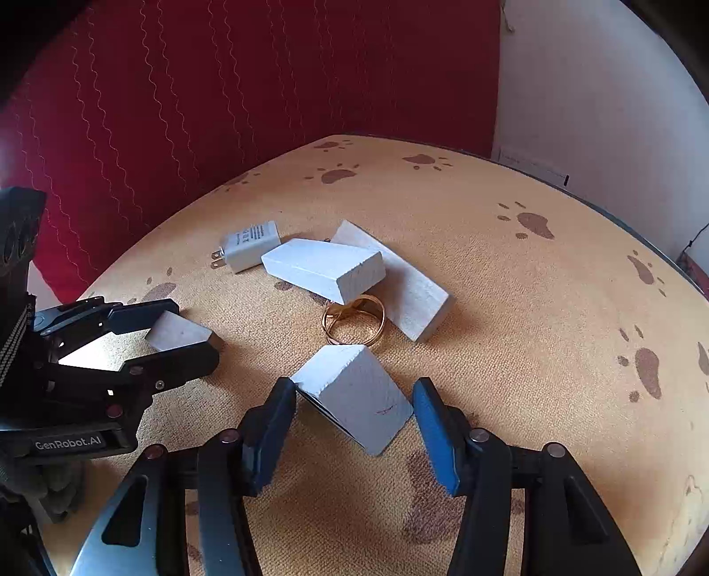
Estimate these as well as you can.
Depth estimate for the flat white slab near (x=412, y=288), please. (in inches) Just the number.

5.5

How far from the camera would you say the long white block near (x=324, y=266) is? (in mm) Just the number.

137

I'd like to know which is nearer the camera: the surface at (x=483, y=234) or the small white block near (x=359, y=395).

small white block near (x=359, y=395)

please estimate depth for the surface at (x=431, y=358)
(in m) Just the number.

0.137

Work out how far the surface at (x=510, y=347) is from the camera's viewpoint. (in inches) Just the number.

5.3

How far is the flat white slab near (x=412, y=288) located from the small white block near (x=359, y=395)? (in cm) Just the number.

6.3

